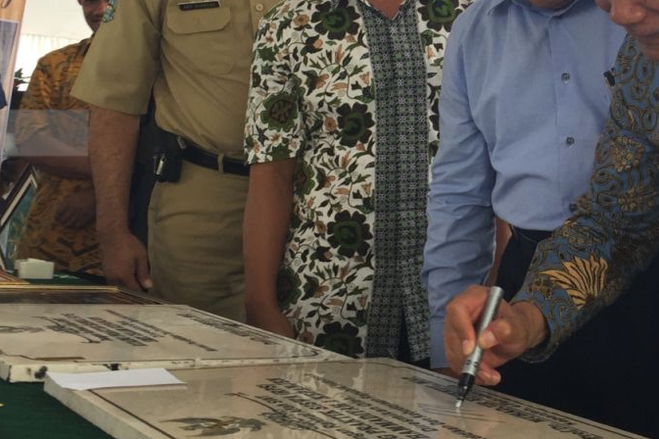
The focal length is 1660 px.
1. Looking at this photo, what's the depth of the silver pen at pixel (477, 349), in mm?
2016 mm
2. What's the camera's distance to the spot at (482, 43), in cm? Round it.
255 cm
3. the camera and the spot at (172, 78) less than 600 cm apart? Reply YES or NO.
YES
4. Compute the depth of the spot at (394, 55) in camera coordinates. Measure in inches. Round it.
110 in
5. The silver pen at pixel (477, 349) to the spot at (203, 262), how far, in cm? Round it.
115 cm
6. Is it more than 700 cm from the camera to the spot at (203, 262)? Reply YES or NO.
NO
